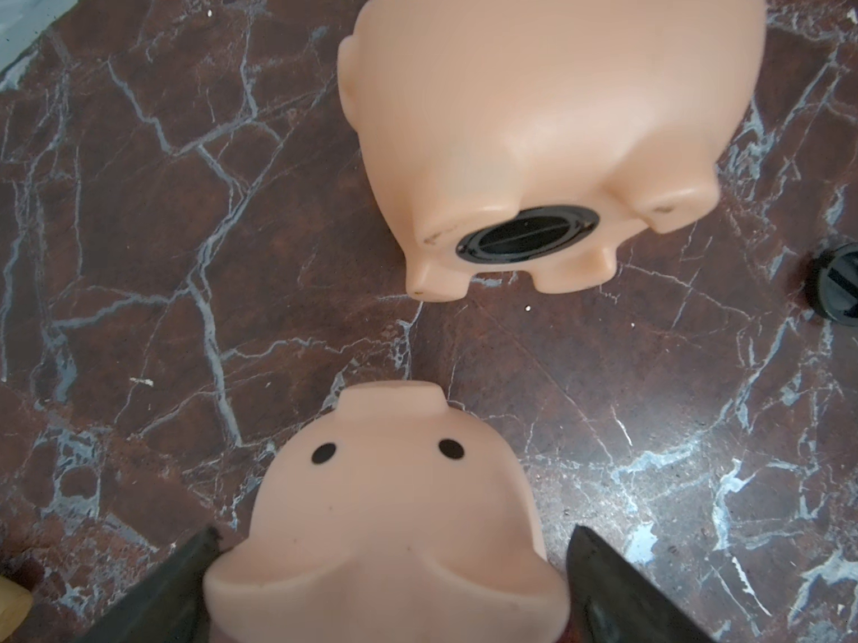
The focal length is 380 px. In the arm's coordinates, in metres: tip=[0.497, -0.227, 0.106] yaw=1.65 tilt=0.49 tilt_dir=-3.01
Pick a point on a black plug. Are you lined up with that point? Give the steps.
Black plug: pixel (527, 239)
Where the gripper would land: (399, 447)
Gap right in the image ≈ 0.046 m
Gap up in the image ≈ 0.081 m
Image right, in the arm's axes = (cos(yaw), sin(yaw)) = (cos(1.65), sin(1.65)) = (-0.079, 0.997)
Image up, in the arm's axes = (-sin(yaw), cos(yaw)) = (-0.997, -0.079)
Move = gap right × image right + gap up × image up = 0.046 × (-0.079, 0.997) + 0.081 × (-0.997, -0.079) = (-0.084, 0.039) m
New position = tip + move = (0.497, -0.227) + (-0.084, 0.039) = (0.413, -0.188) m
Distance to move = √((-0.084)² + 0.039²) = 0.093 m
Lined up (within 0.02 m)? 0.093 ≥ 0.02, so no
